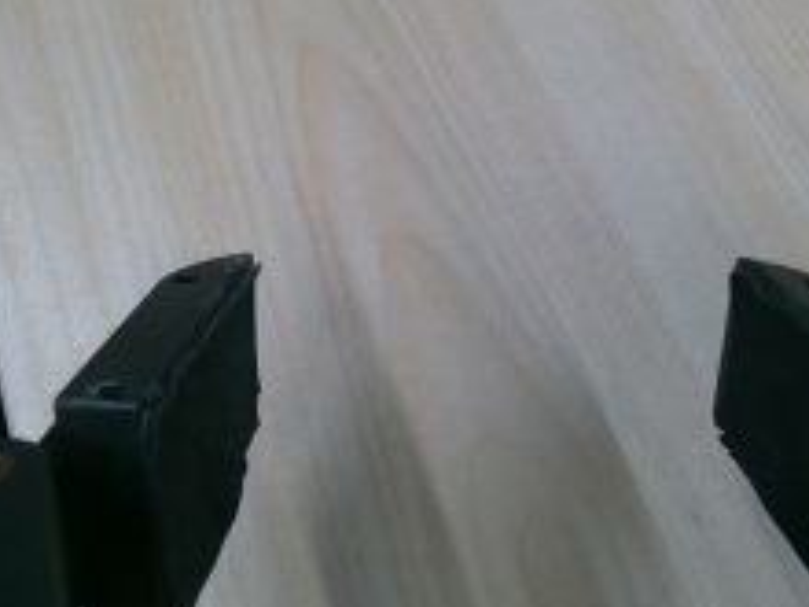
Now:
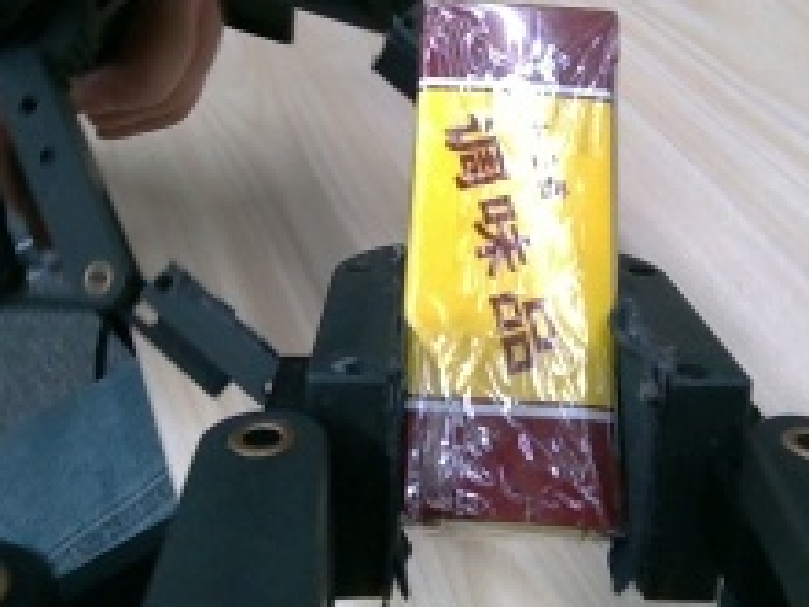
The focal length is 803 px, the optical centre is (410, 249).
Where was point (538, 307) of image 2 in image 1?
out of view
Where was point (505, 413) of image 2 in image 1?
out of view
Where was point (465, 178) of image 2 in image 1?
out of view
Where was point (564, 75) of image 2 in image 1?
out of view
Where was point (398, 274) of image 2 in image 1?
moved
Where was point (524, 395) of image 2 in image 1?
out of view
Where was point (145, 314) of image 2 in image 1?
moved
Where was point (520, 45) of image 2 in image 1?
out of view
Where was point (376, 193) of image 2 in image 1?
out of view
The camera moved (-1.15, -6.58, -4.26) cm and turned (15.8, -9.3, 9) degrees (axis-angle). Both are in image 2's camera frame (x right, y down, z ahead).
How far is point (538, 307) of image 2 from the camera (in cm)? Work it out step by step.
Match in image 1: out of view, so can't triangulate
Depth by eye ≈ 9.0 cm
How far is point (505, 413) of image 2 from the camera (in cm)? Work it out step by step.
Match in image 1: out of view, so can't triangulate
Depth by eye ≈ 8.5 cm
